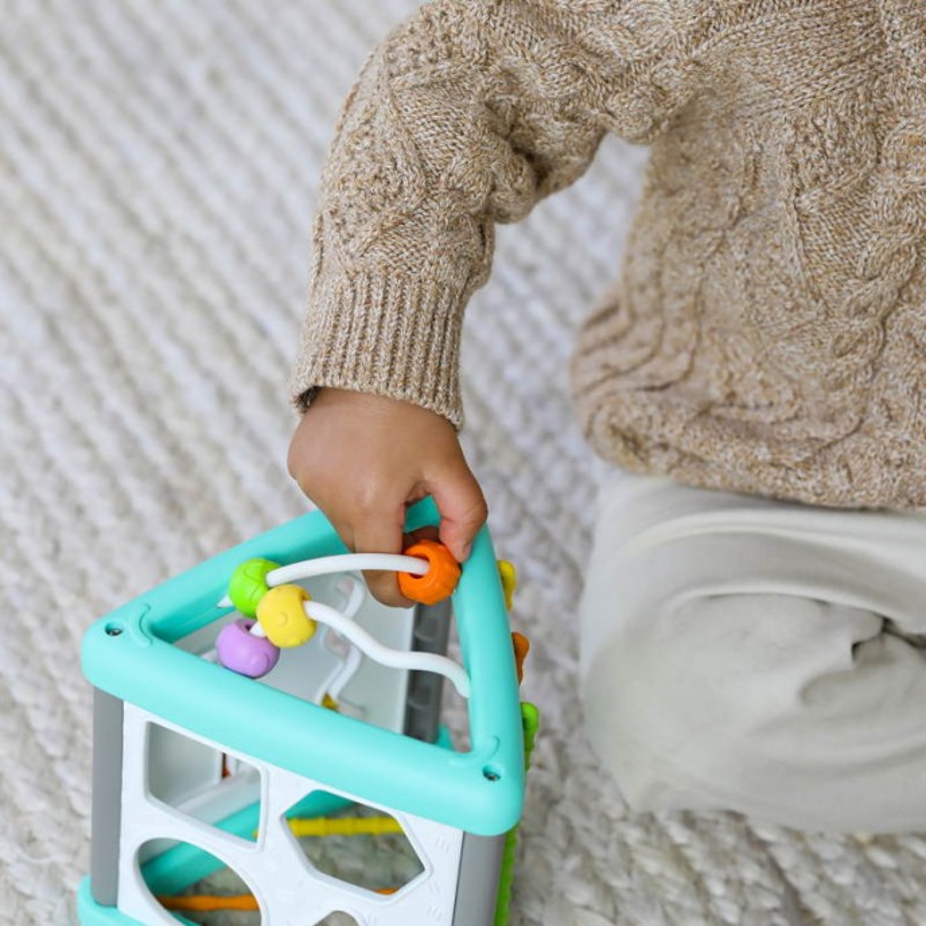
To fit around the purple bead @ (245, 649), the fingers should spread 2.4 centimetres.
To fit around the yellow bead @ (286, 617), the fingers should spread 2.4 centimetres.
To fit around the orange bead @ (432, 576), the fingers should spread 2.5 centimetres.
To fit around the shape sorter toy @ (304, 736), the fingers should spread 17.3 centimetres.
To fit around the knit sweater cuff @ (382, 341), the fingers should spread 6.4 centimetres.
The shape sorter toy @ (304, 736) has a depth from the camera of 74.9 centimetres.
